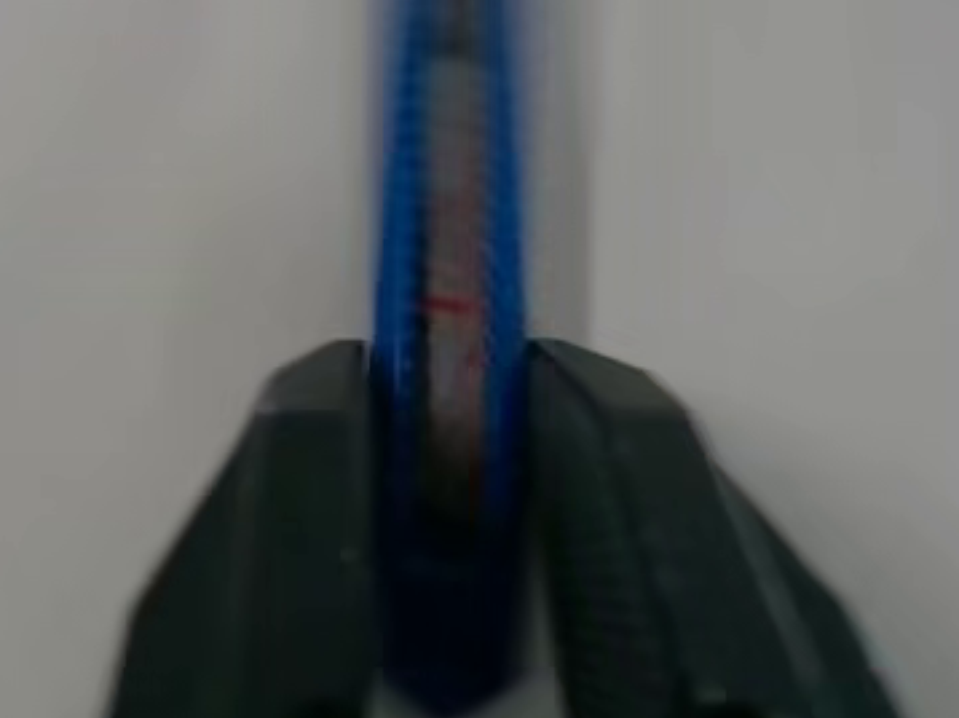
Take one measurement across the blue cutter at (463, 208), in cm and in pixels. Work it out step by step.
Actual size ≈ 1.3 cm
Edge pixels: (379, 208), (521, 208)
Size in the image = 521 - 379 = 142 px
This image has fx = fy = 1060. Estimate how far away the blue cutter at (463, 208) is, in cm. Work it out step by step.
Depth = focal length × actual size / size in the image = 1060 × 1.3 / 142 = 9.7 cm
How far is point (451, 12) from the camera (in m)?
0.103
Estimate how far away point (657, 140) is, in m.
0.116
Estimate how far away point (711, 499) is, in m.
0.069
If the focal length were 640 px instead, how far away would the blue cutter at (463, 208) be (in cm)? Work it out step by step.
Depth = focal length × actual size / size in the image = 640 × 1.3 / 142 = 5.9 cm
